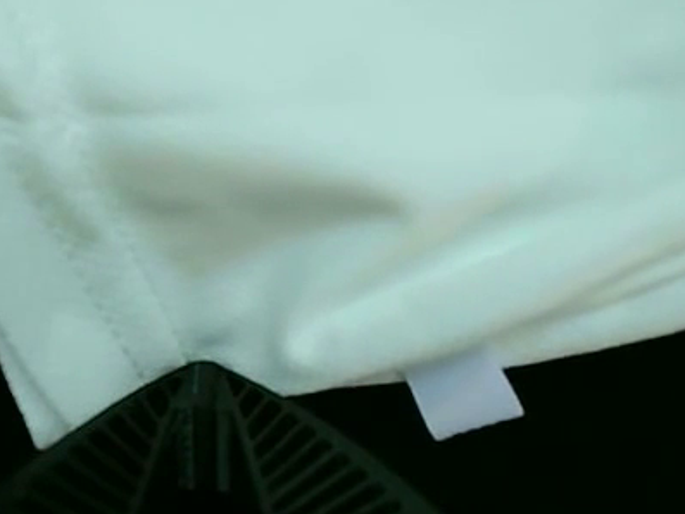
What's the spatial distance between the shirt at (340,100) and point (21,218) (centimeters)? 5.9 cm
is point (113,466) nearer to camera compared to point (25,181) yes
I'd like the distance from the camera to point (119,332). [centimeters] 13.5 cm
